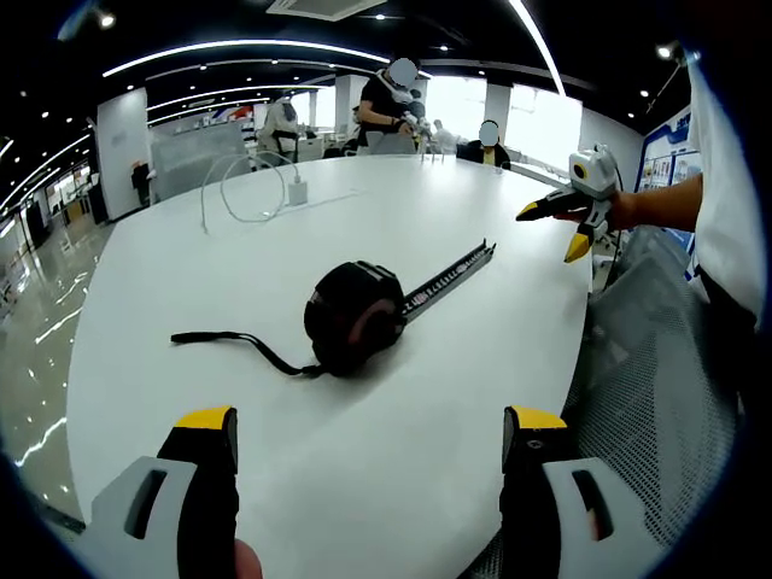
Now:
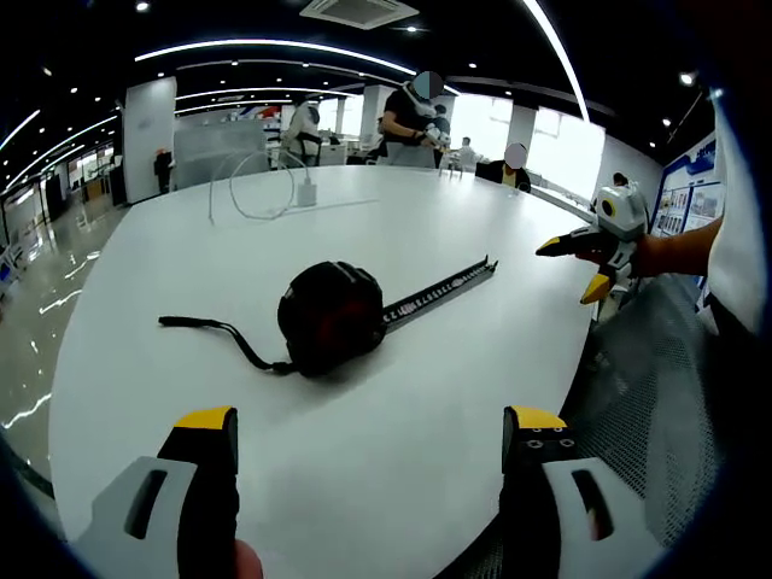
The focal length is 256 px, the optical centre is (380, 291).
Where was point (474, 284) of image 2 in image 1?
[477, 268]
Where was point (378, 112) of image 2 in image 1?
[351, 102]
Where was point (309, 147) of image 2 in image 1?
[285, 144]
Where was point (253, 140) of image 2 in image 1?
[230, 142]
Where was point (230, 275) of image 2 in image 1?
[236, 283]
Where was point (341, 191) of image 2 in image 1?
[332, 185]
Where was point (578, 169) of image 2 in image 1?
[557, 143]
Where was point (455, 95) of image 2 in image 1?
[428, 79]
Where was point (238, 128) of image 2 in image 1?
[213, 132]
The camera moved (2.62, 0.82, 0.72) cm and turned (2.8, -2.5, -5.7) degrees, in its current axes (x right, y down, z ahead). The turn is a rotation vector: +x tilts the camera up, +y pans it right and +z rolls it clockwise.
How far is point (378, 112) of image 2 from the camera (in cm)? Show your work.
Same point in image 1: (351, 102)
Lens distortion: too large to triangulate
Depth by eye ≈ 504.0 cm
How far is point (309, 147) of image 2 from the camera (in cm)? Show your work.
Same point in image 1: (285, 144)
Lens distortion: too large to triangulate
Depth by eye ≈ 247.7 cm
